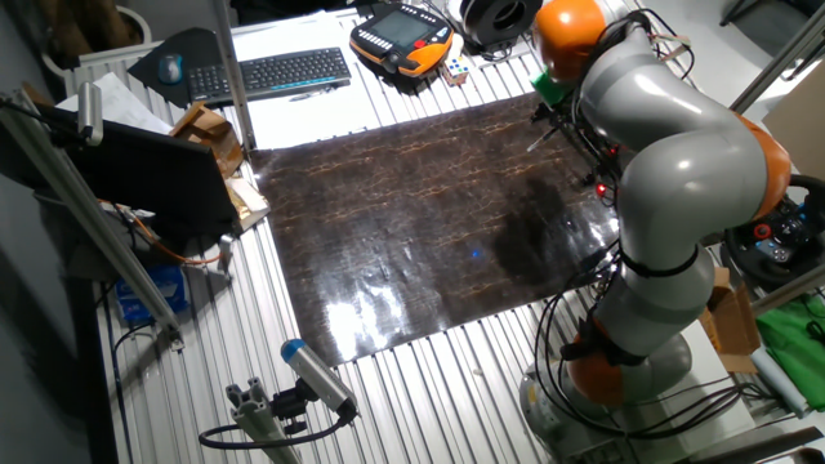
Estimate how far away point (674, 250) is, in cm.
77.1
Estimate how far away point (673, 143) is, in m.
0.752
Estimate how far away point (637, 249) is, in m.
0.803
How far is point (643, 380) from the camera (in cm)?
94.9
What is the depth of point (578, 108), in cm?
125.0
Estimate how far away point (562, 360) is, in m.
1.014
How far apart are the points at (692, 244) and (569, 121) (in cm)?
62.3
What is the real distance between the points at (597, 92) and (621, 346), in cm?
39.4
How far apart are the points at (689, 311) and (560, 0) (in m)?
0.544
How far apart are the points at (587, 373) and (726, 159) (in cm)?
41.4
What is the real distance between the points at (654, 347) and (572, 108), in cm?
55.5
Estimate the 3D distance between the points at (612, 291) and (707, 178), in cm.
27.5
